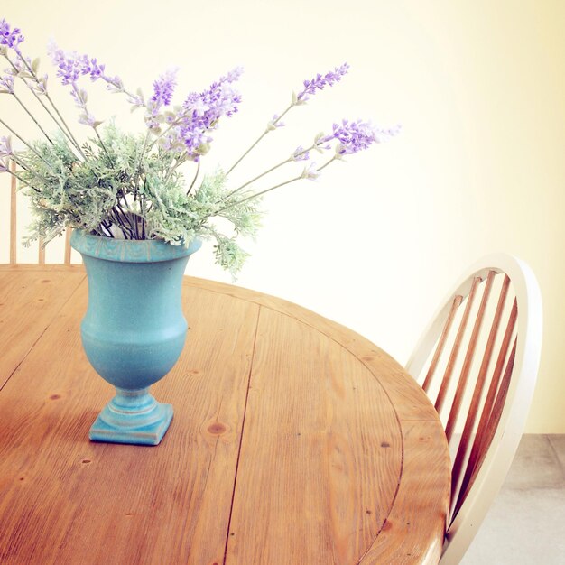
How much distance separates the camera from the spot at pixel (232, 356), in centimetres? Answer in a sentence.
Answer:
The camera depth at the spot at pixel (232, 356) is 179 cm.
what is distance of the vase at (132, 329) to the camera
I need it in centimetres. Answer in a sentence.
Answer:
From the viewpoint of this photo, the vase at (132, 329) is 146 cm away.
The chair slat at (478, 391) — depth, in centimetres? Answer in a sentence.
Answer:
The estimated depth of the chair slat at (478, 391) from the camera is 167 cm.
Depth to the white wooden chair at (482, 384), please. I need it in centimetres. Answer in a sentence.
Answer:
The z-distance from the camera to the white wooden chair at (482, 384) is 169 cm.
